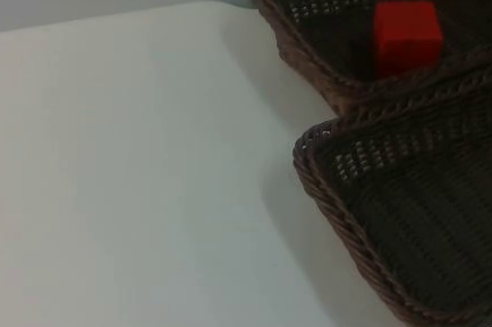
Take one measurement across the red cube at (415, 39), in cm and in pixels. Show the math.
Physical size ≈ 5.4 cm
Edge pixels: (375, 39), (442, 39)
Apparent size = 442 - 375 = 67 px
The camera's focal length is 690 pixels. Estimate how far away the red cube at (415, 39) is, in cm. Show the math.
Distance = focal length * physical size / apparent size = 690 * 5.4 / 67 = 55.6 cm
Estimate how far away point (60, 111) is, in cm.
59.8
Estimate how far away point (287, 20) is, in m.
0.57
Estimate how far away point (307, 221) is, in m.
0.54
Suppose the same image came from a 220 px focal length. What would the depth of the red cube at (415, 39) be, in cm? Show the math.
Distance = focal length * physical size / apparent size = 220 * 5.4 / 67 = 17.7 cm
